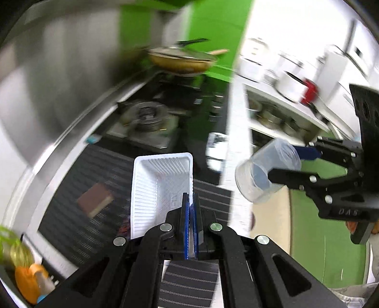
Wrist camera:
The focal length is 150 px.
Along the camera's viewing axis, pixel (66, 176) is 297 mm out.
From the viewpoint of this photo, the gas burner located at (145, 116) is 419 mm away.
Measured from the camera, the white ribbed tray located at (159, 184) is 151 mm away.
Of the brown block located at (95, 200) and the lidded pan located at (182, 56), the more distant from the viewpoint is the lidded pan.
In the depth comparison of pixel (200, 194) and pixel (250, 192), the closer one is pixel (250, 192).
